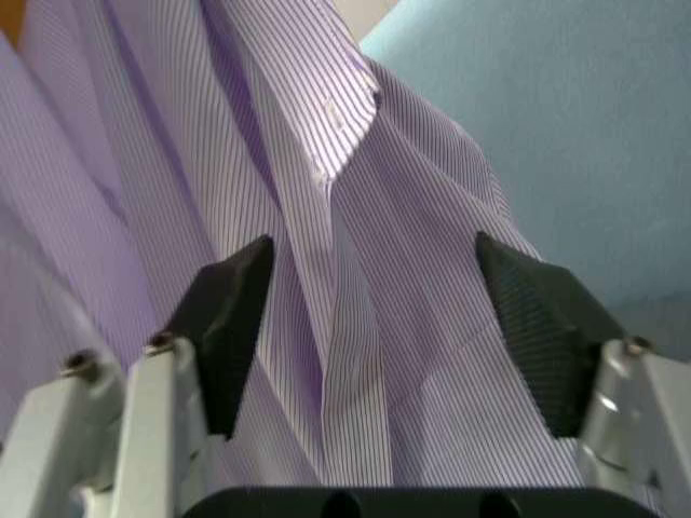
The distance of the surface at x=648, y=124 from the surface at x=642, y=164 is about 32 millimetres.
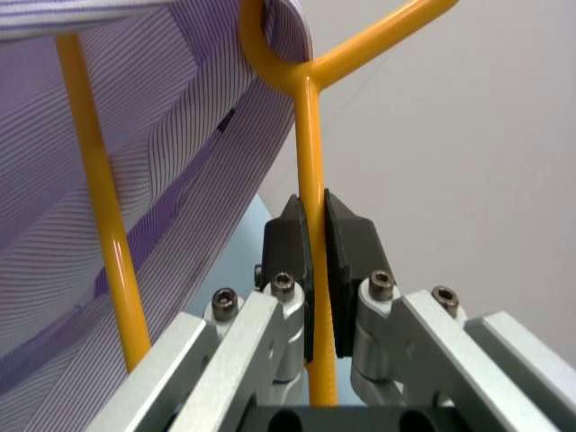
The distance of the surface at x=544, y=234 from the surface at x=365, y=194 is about 293 millimetres.
